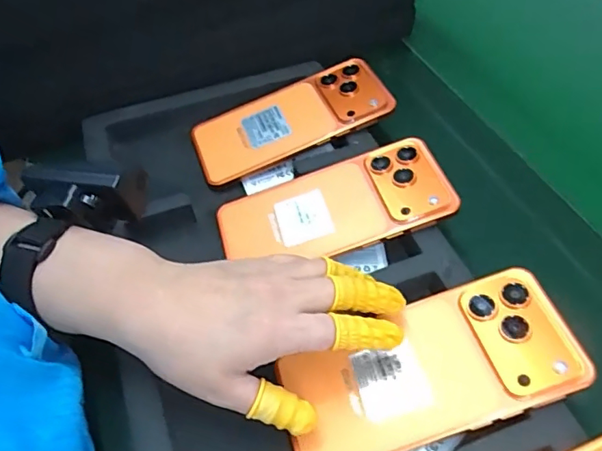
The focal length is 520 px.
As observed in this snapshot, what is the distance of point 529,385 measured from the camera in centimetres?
27.5

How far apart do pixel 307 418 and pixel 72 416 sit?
0.12 meters

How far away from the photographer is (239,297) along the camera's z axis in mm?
261

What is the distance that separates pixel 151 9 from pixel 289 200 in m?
0.20

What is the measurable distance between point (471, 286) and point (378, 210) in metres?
0.08

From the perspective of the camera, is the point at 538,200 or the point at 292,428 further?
the point at 538,200

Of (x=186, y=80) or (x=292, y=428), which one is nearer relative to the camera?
(x=292, y=428)

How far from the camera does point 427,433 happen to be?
275mm

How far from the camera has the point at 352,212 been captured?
1.196 ft

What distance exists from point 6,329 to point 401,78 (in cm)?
40.8

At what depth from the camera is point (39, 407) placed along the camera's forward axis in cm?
23.5

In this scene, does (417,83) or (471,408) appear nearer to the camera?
(471,408)

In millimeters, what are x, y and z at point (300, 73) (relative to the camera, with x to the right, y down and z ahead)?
(0, -139, 472)

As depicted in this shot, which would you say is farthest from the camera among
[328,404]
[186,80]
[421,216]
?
[186,80]

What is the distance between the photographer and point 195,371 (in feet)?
0.82

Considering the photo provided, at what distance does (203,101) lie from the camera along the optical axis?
1.514 feet

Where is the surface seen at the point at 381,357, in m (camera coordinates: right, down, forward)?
(0.047, 0.077, 0.303)

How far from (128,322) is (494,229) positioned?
0.924 feet

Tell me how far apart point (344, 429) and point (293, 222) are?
0.15 meters

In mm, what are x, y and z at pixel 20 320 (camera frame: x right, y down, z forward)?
(-139, 47, 255)

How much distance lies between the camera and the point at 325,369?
11.86 inches

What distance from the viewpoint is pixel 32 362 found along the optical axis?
246mm

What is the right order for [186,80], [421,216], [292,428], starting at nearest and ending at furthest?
[292,428]
[421,216]
[186,80]
